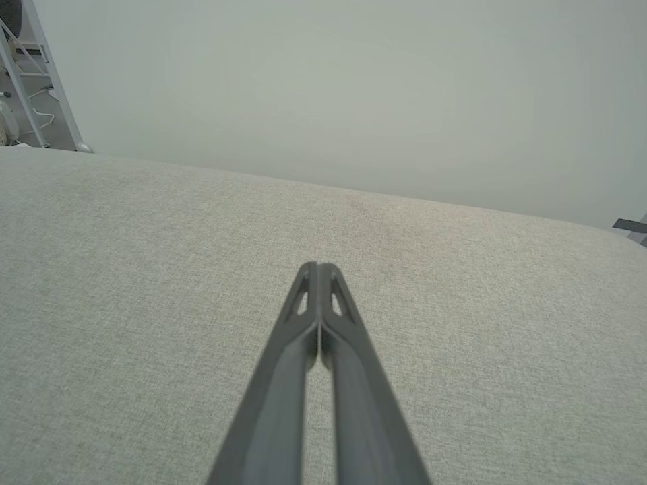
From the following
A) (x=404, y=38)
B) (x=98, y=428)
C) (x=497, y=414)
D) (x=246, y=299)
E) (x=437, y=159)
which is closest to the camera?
(x=98, y=428)

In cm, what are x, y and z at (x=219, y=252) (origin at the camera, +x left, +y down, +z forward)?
(9.4, 1.0, 29.4)

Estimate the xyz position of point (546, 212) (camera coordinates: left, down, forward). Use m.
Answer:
(-0.380, -0.051, 0.579)

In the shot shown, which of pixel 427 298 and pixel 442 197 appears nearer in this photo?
pixel 427 298

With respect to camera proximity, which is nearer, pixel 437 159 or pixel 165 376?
pixel 165 376

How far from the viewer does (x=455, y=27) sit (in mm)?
448

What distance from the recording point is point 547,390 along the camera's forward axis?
229 mm

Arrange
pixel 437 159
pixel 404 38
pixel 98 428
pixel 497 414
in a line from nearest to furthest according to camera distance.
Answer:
1. pixel 98 428
2. pixel 497 414
3. pixel 404 38
4. pixel 437 159

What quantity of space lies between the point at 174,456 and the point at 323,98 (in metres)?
0.52

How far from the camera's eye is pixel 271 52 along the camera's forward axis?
51.9 centimetres

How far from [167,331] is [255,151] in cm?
47.1

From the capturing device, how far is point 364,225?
0.36 meters

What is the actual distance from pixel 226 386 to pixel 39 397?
11.4 centimetres

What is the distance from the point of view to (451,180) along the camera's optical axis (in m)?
0.58

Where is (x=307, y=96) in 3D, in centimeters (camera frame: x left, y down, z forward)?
(2.7, -24.3, 55.0)

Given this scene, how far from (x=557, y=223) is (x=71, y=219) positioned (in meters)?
0.55

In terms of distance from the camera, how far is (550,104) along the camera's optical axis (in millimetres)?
480

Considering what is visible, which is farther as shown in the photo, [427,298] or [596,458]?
[427,298]

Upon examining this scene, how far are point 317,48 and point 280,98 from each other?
10.2 centimetres

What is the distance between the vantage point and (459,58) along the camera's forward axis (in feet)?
1.54

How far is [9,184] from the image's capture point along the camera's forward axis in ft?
1.18

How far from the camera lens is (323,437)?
19.0cm

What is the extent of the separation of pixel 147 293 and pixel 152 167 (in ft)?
0.80
